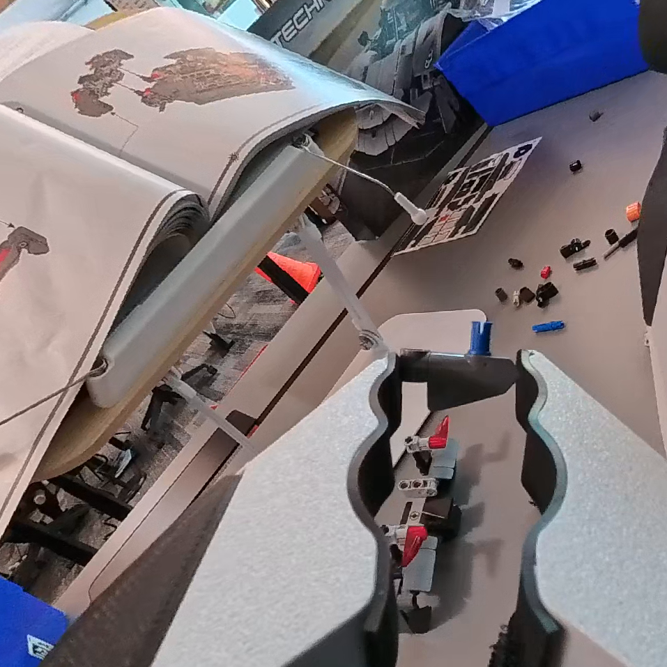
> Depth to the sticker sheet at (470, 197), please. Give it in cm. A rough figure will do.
about 64 cm
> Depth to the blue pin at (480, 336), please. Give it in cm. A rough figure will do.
about 14 cm
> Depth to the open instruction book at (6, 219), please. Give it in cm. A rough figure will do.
about 37 cm
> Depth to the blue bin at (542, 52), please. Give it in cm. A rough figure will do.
about 60 cm
